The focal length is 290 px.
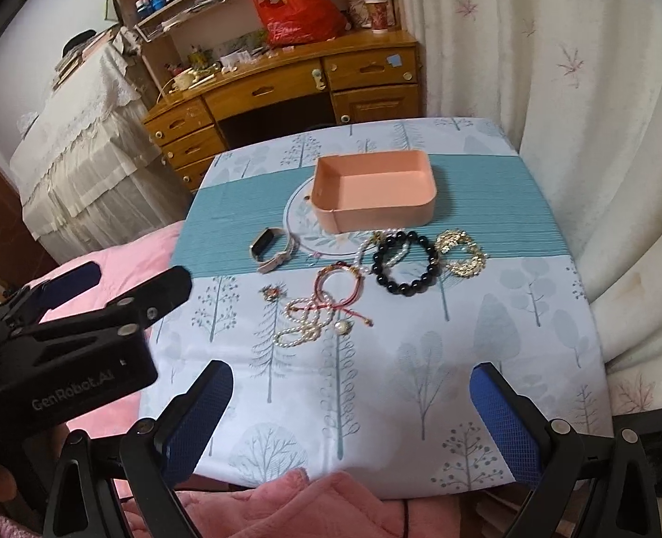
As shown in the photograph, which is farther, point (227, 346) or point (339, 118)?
point (339, 118)

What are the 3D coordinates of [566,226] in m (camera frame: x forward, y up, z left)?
(0.367, 0.081, -0.401)

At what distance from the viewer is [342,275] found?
1.342 ft

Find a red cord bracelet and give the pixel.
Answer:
(339, 288)

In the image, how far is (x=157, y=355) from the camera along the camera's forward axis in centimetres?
41.0

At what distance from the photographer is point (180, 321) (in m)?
0.43

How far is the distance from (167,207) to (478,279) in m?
1.61

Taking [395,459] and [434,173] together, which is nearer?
[395,459]

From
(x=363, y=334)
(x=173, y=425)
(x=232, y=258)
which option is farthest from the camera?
(x=232, y=258)

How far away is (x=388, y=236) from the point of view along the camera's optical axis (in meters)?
0.40

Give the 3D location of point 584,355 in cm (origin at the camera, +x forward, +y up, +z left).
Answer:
(25.8, -11.0, -33.9)

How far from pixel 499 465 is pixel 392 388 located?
16.7 centimetres

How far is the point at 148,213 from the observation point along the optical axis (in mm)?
1428

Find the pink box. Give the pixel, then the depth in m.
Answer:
(376, 187), 0.488 m

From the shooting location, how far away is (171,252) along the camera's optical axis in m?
0.74

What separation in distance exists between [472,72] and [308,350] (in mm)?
816

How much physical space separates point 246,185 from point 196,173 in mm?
1021

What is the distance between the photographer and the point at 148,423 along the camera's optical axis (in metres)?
0.07

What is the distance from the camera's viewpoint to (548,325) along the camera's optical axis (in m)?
0.30
